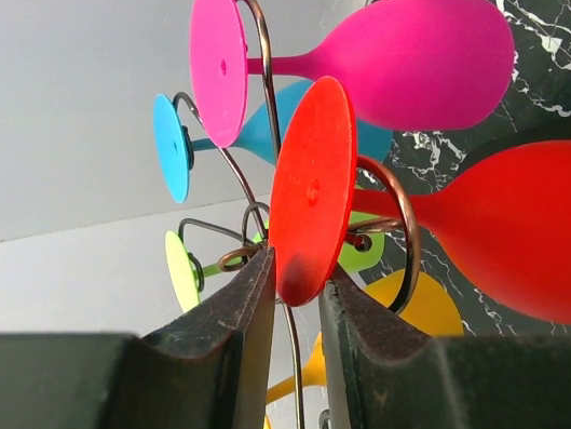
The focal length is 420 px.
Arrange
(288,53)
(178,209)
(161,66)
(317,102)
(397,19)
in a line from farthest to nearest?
(178,209) > (288,53) > (161,66) > (397,19) > (317,102)

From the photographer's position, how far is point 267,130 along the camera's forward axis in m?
0.306

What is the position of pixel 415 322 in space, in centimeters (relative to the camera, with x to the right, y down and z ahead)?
(9.3, 7.7, 30.1)

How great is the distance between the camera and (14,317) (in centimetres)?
54.8

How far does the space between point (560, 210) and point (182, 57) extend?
51.1 cm

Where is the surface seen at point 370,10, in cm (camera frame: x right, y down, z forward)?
(4.6, -10.9, 22.2)

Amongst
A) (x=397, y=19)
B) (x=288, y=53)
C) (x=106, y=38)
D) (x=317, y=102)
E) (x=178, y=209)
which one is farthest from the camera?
(x=178, y=209)

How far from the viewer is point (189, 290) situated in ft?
1.030

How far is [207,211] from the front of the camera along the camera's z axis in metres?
0.754

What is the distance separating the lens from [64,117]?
0.537m

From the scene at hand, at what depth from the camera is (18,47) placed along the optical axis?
0.460 m

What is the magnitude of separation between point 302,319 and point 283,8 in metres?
0.444

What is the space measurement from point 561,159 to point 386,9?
123mm

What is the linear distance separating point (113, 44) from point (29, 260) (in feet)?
1.067

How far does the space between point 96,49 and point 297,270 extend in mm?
478

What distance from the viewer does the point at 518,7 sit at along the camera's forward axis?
15.49 inches

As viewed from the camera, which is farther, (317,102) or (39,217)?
(39,217)

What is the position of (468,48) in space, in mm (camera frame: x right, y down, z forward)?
(99, -90, 222)

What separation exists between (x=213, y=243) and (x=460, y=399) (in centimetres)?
68.9

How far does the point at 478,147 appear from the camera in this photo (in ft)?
1.507

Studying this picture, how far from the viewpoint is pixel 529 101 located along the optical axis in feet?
1.317

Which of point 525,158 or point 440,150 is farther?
point 440,150

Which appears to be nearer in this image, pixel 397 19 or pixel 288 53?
pixel 397 19
